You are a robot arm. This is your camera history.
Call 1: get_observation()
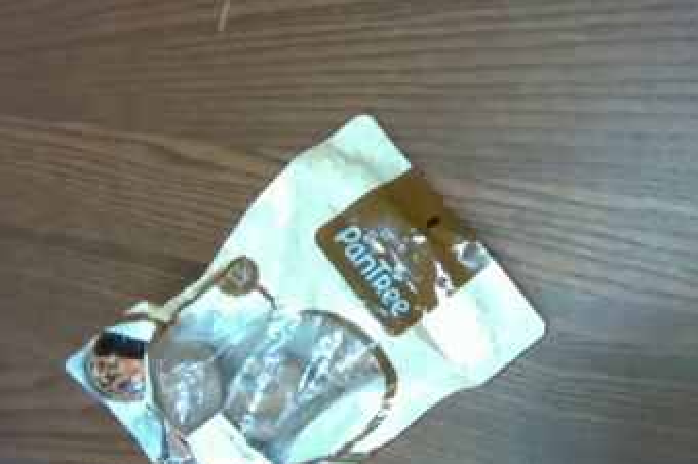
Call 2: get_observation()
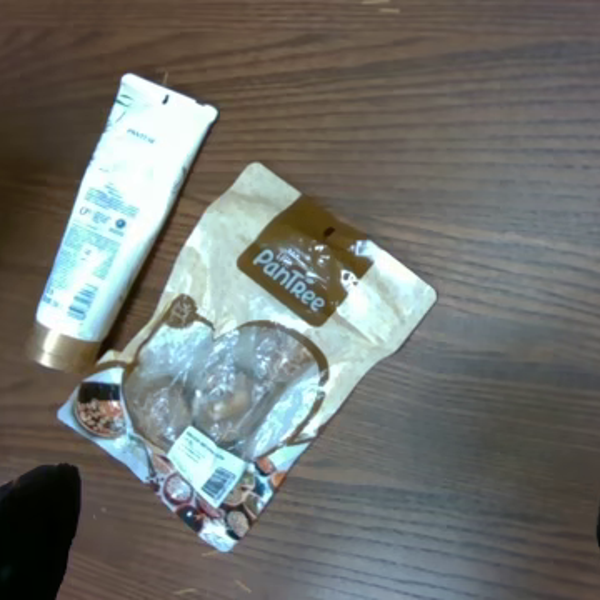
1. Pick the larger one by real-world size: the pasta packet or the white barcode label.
pasta packet
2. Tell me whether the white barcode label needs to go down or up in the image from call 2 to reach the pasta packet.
up
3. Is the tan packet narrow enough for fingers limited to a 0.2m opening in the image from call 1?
Yes.
